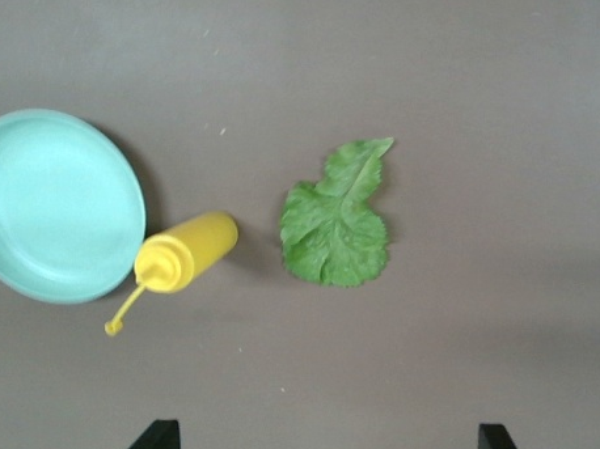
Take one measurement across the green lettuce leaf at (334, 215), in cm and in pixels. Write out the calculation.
Actual span ≈ 14.3 cm
Edges: (331, 284), (338, 148)
Span in the image = √((338 − 331)² + (284 − 148)²) = 136 px
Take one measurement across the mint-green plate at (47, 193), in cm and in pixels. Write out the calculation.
Actual span ≈ 20.2 cm
Edges: (51, 110), (51, 301)
Span in the image = 301 − 110 = 191 px
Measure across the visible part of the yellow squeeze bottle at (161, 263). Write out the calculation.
Actual span ≈ 4.7 cm
Edges: (146, 241), (179, 290)
Span in the image = √((179 − 146)² + (290 − 241)²) = 59 px
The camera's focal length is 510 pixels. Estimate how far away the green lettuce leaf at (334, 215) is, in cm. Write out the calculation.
Depth = focal length × actual span ÷ span in the image = 510 × 14.3 ÷ 136 = 53.6 cm
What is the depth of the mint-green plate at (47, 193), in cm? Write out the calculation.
Depth = focal length × actual span ÷ span in the image = 510 × 20.2 ÷ 191 = 53.9 cm
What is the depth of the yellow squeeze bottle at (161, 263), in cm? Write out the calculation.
Depth = focal length × actual span ÷ span in the image = 510 × 4.7 ÷ 59 = 40.6 cm
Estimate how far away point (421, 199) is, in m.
0.525
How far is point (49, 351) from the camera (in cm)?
58.8
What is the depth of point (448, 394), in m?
0.575
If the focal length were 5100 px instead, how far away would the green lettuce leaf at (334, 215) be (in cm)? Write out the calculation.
Depth = focal length × actual span ÷ span in the image = 5100 × 14.3 ÷ 136 = 536.2 cm
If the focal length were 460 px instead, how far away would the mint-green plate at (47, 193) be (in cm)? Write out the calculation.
Depth = focal length × actual span ÷ span in the image = 460 × 20.2 ÷ 191 = 48.6 cm
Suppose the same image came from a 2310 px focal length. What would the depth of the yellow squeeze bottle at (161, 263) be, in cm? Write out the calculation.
Depth = focal length × actual span ÷ span in the image = 2310 × 4.7 ÷ 59 = 184.0 cm
